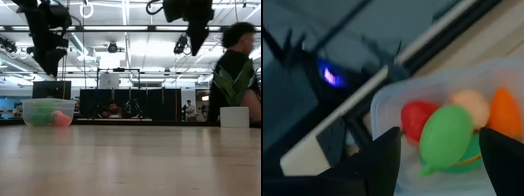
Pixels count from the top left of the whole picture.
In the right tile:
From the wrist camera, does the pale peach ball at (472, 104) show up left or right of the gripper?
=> right
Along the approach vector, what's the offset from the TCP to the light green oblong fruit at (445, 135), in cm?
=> About 7.8 centimeters.
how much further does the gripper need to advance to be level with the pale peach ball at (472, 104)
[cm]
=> Approx. 12.0 centimeters.
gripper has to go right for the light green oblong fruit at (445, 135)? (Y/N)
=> Y
